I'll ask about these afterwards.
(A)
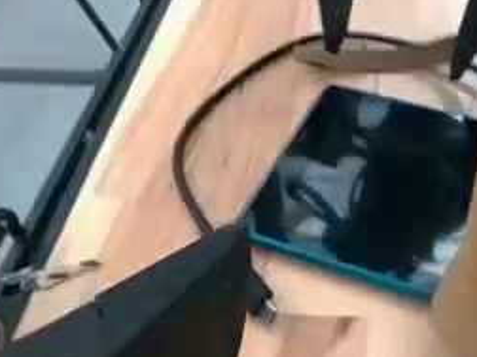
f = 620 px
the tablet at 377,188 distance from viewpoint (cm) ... 28.8
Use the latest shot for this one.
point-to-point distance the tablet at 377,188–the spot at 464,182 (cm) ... 4.2
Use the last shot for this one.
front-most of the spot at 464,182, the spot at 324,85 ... spot at 464,182
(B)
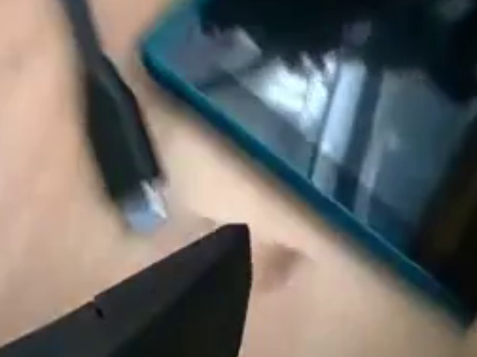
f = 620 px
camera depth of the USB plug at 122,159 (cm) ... 14.2
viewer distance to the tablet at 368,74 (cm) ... 17.0
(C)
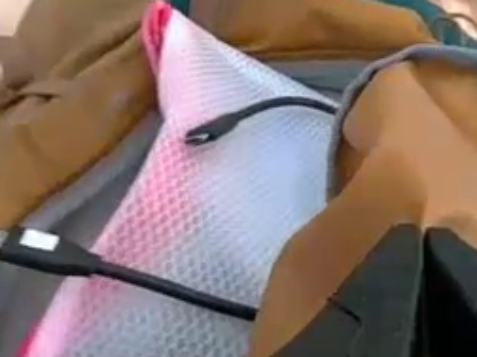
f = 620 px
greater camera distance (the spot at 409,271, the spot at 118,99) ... spot at 118,99
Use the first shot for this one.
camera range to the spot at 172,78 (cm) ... 37.0
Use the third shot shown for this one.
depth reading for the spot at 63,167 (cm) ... 29.6
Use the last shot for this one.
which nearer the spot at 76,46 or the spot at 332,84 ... spot at 332,84
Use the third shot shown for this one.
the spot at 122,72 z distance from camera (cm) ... 32.9
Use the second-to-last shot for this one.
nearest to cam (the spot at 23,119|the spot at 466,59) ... spot at 23,119
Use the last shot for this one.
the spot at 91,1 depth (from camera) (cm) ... 36.3
